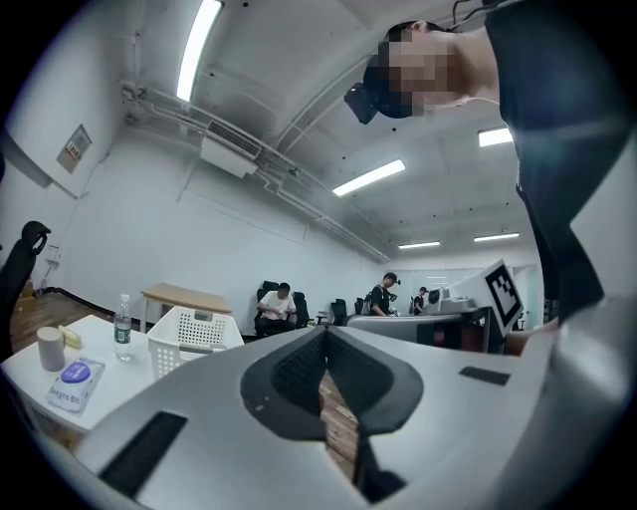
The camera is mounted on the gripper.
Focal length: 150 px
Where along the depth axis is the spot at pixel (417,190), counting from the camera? ~2.94 m.
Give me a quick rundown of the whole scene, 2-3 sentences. A wide fisheye view looks past the gripper's jaws into a white room with office chairs and several people. On the left, a white table has a cup, a water bottle, a soft packet and a white plastic basket. A person in dark clothing and headgear leans in close at the upper right, with their face pixelated.
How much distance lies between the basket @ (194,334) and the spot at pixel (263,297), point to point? ~2.17 m.
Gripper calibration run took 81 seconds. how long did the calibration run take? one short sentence The calibration run took 81 seconds.
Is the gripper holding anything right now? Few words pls No, nothing held
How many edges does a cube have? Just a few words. 12 edges
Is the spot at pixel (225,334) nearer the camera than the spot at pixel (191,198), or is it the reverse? The spot at pixel (225,334).
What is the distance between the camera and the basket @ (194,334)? ~0.46 m.
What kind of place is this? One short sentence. It's an indoor workspace with white walls and ceiling strip lights.
